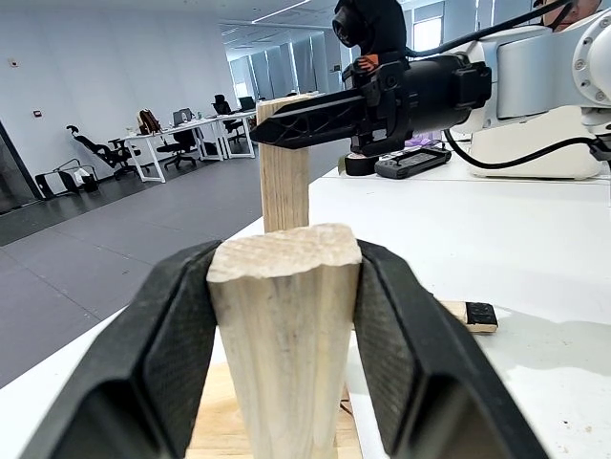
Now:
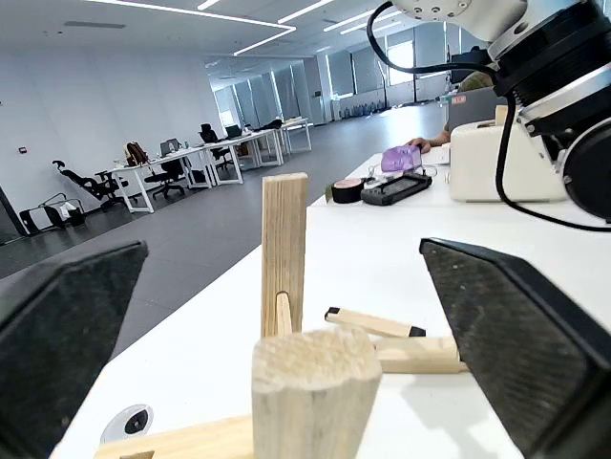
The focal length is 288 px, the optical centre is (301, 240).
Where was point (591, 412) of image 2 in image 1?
on the gripper
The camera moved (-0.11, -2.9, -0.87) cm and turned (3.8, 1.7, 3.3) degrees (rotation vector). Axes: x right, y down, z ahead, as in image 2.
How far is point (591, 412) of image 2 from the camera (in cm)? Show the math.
Same point in image 1: it moves with the camera, so can't triangulate
Depth by eye: about 4.4 cm
